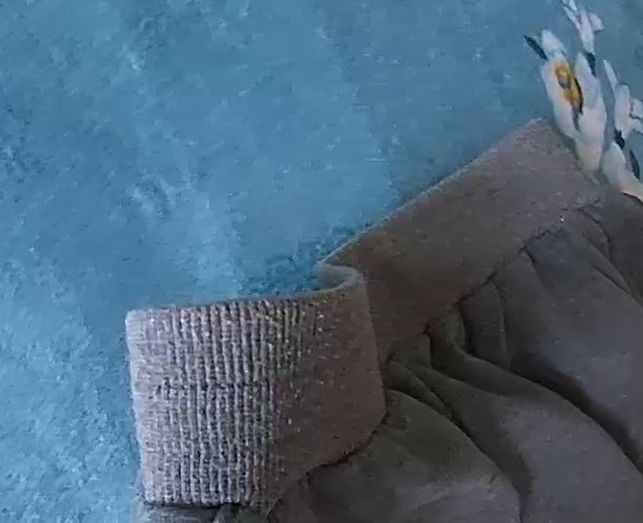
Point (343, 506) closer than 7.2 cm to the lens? No
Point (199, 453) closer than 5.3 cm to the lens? No
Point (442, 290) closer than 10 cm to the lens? No
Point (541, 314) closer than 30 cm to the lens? Yes
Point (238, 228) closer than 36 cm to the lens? Yes
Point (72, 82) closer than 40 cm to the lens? Yes
